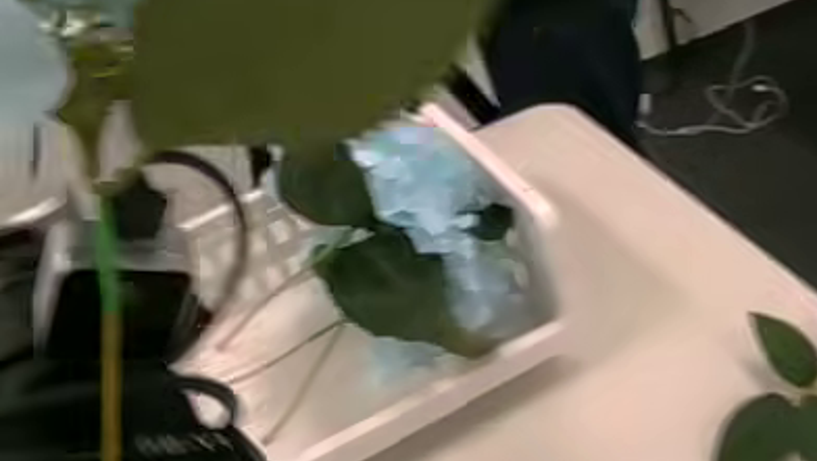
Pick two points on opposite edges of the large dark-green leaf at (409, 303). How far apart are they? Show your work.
Physical size ≈ 6.6 cm
Opposite edges: (366, 329), (447, 282)
Apparent size = √((447 − 366)² + (329 − 282)²) = 94 px
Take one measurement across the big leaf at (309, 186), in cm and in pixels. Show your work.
Physical size ≈ 6.6 cm
Opposite edges: (278, 186), (365, 186)
Apparent size = 365 − 278 = 87 px
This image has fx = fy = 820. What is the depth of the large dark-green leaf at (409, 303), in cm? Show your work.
Distance from the camera = focal length × physical size / apparent size = 820 × 6.6 / 94 = 57.6 cm
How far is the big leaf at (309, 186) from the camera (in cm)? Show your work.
Distance from the camera = focal length × physical size / apparent size = 820 × 6.6 / 87 = 62.2 cm
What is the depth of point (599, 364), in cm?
61.6
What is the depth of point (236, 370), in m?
0.709
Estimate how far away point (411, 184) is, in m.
0.604
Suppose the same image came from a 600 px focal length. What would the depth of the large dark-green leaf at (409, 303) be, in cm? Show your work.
Distance from the camera = focal length × physical size / apparent size = 600 × 6.6 / 94 = 42.1 cm
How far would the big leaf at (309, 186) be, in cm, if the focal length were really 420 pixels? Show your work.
Distance from the camera = focal length × physical size / apparent size = 420 × 6.6 / 87 = 31.9 cm
